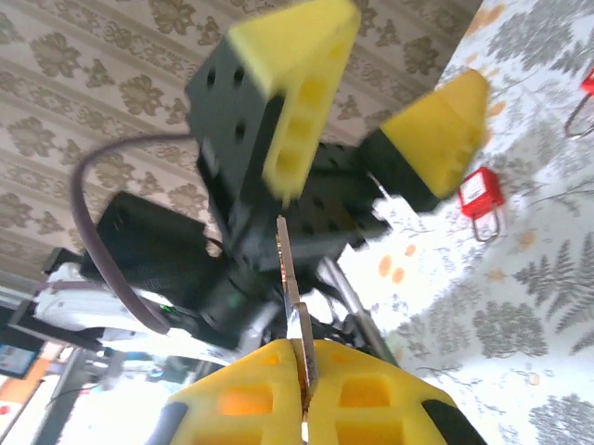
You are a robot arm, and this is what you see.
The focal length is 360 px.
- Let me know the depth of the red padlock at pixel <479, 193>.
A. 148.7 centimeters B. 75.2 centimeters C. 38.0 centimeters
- C.
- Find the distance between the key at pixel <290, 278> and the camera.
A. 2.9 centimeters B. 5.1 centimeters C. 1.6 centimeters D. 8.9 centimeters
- D.
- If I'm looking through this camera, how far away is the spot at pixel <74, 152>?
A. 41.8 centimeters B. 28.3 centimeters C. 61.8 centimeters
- C.
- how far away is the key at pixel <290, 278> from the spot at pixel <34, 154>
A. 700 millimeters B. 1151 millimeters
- A.
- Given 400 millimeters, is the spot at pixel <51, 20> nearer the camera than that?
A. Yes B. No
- B.
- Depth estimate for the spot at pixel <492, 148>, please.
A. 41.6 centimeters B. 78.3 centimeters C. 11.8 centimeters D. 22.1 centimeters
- A.
